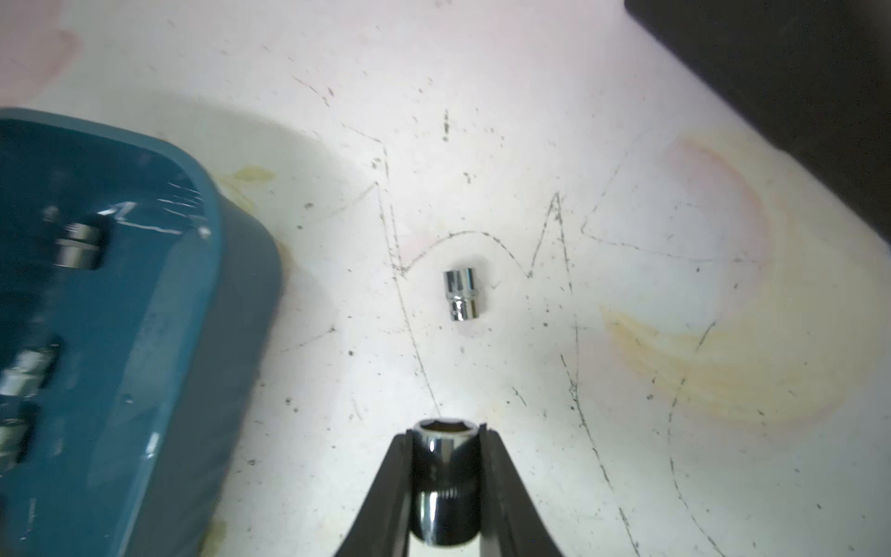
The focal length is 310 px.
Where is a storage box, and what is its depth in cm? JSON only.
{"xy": [121, 314], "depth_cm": 18.7}
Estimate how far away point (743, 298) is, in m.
0.167
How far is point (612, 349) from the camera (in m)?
0.167
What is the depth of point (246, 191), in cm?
19.8
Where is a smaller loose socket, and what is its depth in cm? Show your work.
Location: (461, 295)
Endpoints: (458, 269), (464, 320)
Size in pixels = sqrt((464 - 458)^2 + (320 - 269)^2) = 51 px
True size ≈ 2.5 cm
Distance from the camera = focal length * true size / size in pixels = 310 * 2.5 / 51 = 15.2 cm
